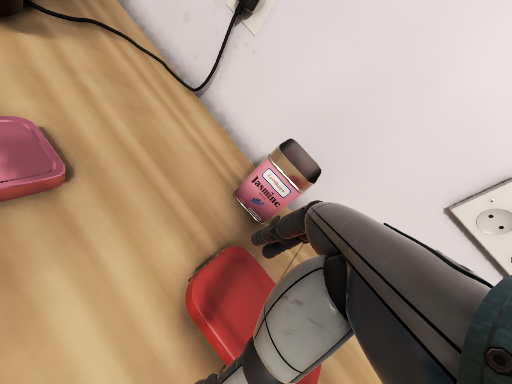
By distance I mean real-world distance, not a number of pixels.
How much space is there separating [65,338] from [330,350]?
19.0cm

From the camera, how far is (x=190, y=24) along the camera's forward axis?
1.454ft

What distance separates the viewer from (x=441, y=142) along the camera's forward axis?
1.002 ft

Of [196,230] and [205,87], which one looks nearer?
[196,230]

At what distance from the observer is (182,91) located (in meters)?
0.441

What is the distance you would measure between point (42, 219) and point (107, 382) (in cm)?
14.1

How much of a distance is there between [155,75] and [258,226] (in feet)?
1.131

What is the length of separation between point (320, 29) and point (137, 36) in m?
0.375

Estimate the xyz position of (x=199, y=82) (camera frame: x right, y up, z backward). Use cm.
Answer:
(-12.3, 23.8, -47.6)

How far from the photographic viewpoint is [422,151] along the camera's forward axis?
319 mm

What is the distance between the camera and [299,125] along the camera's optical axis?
0.397 meters

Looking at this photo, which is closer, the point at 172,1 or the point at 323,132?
the point at 323,132

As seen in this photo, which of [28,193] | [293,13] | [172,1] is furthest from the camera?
[172,1]

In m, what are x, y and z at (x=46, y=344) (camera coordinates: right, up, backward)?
(-0.145, -0.105, -0.151)

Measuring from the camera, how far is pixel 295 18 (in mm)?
347

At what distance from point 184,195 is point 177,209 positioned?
0.086 ft

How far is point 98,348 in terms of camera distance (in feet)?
0.541

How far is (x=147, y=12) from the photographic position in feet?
1.598

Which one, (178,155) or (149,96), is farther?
(149,96)

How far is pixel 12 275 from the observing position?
6.27 inches

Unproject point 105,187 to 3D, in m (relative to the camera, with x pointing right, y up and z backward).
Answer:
(-0.163, 0.005, -0.237)

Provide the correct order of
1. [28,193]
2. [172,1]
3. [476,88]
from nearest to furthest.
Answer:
1. [28,193]
2. [476,88]
3. [172,1]

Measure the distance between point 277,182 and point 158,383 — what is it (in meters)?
0.239
